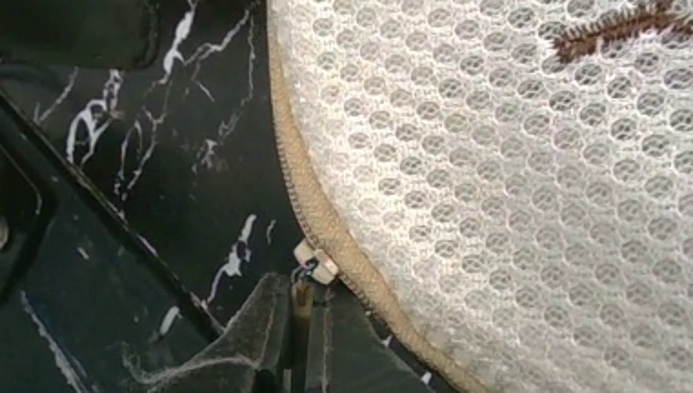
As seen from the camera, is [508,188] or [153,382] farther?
[153,382]

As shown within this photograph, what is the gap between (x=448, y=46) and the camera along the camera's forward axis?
12.3cm

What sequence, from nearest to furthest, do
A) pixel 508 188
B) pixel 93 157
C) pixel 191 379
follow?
pixel 191 379 → pixel 508 188 → pixel 93 157

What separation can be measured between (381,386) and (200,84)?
0.912 feet

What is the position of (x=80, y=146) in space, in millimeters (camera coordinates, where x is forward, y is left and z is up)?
(399, 135, 25)

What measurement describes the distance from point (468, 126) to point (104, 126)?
0.995 feet

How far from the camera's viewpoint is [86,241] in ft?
1.260

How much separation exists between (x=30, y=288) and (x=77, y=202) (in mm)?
54

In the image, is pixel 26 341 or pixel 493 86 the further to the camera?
pixel 26 341

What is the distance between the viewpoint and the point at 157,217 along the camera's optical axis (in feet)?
1.154

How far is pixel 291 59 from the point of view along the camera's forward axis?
0.448ft

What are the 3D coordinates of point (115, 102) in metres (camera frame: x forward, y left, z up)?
(0.387, 0.114, 0.046)

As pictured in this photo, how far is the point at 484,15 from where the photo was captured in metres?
0.120

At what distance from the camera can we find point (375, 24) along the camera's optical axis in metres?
0.130

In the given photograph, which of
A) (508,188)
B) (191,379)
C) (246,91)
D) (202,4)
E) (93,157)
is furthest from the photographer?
(93,157)

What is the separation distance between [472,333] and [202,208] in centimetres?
23.2

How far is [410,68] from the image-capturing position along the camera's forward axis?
0.416ft

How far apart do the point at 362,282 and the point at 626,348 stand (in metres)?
0.041

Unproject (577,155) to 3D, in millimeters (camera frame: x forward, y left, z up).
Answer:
(110, -32, 6)

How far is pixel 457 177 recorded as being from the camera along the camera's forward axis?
0.121 meters

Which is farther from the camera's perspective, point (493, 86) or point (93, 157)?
point (93, 157)

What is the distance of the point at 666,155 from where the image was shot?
103 millimetres
